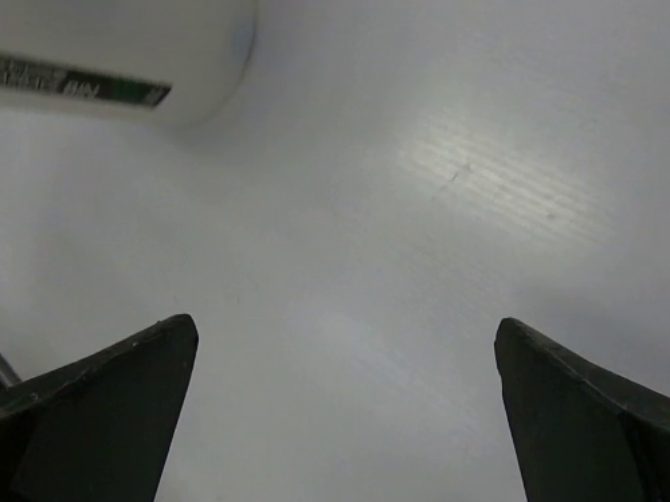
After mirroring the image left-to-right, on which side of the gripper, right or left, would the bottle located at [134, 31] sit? right
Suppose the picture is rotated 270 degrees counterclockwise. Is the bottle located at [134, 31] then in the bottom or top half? top
